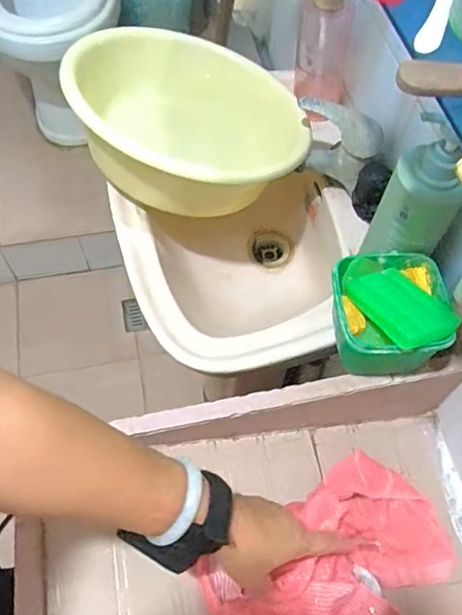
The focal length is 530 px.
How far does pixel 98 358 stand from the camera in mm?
1449

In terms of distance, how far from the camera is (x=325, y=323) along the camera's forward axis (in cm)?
61.5

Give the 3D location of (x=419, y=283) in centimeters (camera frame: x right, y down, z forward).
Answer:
(20.1, -2.6, 56.0)

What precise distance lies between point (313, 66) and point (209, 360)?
0.436 metres

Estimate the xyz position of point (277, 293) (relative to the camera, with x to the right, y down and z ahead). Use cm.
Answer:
(7.1, -2.2, 80.8)

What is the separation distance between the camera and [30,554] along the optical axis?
48.8 cm

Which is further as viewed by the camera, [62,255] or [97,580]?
[62,255]

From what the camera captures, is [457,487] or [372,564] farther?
[457,487]

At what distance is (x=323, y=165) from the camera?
697mm

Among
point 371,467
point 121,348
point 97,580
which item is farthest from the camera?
point 121,348

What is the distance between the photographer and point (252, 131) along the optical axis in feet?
2.701

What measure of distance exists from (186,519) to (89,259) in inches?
48.37

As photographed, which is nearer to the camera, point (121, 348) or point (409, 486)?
point (409, 486)

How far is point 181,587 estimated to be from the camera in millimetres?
499

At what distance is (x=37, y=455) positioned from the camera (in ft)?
1.029

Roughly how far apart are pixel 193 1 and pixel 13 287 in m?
1.078

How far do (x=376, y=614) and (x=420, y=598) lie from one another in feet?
0.322

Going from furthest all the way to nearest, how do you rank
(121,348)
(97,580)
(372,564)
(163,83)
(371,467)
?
1. (121,348)
2. (163,83)
3. (371,467)
4. (372,564)
5. (97,580)

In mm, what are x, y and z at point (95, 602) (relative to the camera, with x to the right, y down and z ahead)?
(-121, 266, 486)

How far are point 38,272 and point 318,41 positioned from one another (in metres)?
1.059

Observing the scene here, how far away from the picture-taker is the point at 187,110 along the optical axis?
79.3 cm

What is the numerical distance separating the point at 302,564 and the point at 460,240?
36.0 centimetres

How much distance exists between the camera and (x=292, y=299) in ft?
2.644
